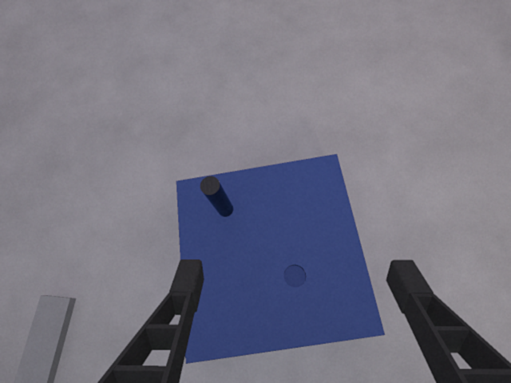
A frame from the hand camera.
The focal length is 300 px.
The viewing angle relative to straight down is 20 deg.
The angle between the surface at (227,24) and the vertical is 90 deg.
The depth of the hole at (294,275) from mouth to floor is 6 mm.
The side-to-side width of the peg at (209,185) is 12 mm.
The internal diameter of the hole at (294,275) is 15 mm.
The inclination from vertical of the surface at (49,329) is 90 deg.
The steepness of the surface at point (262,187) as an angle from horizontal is 0 deg.
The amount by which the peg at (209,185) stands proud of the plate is 50 mm.
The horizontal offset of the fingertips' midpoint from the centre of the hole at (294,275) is 4 mm.
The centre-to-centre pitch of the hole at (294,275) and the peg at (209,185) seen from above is 68 mm.
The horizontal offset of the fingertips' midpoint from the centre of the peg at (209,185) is 69 mm.
